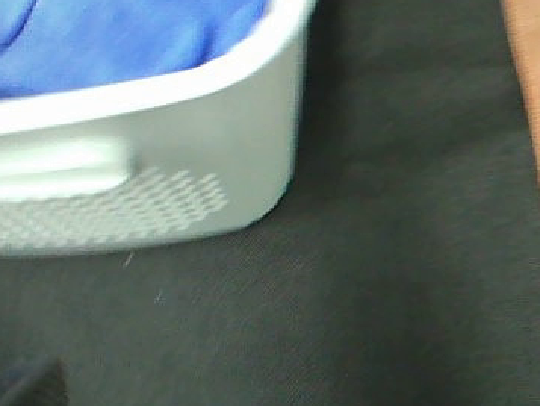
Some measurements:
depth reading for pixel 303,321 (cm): 39.8
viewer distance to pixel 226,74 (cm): 23.3
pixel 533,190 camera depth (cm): 41.1
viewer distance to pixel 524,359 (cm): 38.3
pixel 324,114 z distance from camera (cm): 43.5
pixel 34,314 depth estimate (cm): 41.1
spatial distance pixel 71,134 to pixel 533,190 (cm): 26.7
